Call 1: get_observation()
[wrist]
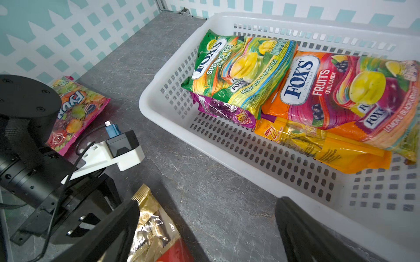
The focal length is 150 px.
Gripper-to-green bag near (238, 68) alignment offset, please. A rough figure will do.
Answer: Right 5 cm; up 6 cm
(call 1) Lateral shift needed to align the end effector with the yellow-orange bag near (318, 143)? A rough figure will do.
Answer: Right 15 cm
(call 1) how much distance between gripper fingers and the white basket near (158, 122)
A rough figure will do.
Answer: ~14 cm
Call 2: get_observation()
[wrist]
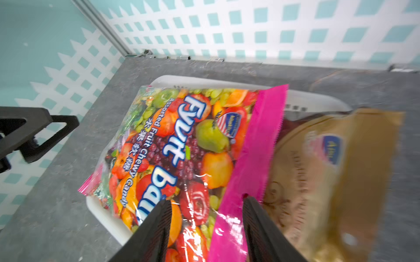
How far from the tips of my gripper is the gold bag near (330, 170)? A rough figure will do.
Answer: ~12 cm
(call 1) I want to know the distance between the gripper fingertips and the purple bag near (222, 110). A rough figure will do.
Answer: ~18 cm
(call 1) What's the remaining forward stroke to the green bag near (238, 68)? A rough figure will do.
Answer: ~19 cm
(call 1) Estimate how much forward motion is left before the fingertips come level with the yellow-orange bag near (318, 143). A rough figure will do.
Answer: ~11 cm
